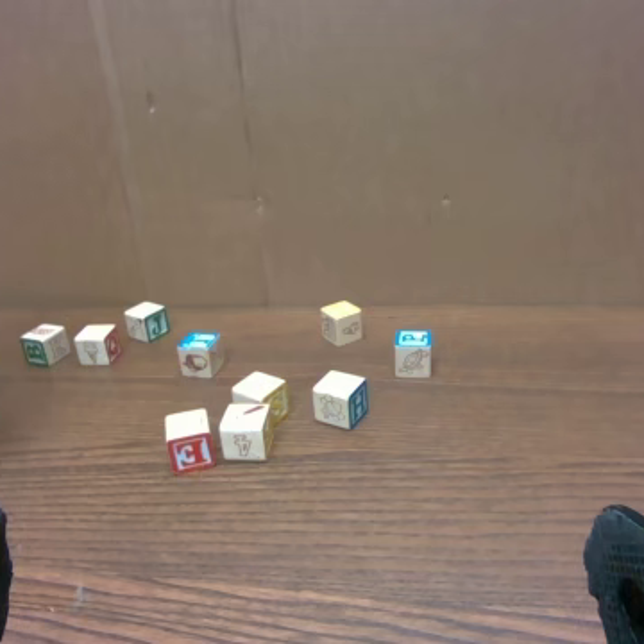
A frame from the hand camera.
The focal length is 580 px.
Query: Set the gripper width for the white cube at column 247, row 430: how wide is it? In centimetres, please. Round it.
Result: 4 cm
Query: How wide does the pale wooden cube at column 342, row 387 measure? In centimetres, please. Round it.
Result: 4 cm
